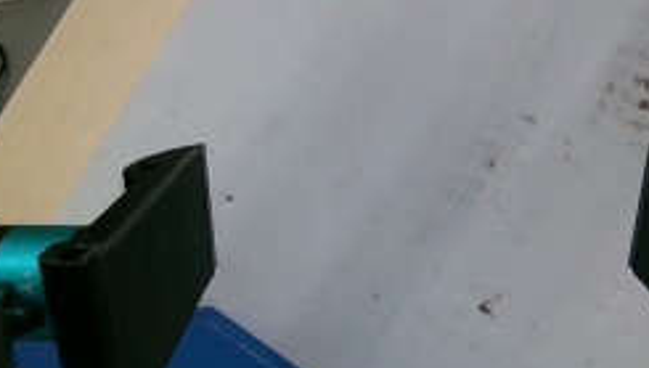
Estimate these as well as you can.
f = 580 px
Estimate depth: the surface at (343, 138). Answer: 32.5 cm.
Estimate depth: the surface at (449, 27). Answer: 31.7 cm.
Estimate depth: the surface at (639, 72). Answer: 28.8 cm.
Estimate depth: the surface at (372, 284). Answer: 31.2 cm.
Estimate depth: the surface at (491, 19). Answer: 31.1 cm.
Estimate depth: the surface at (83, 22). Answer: 40.3 cm.
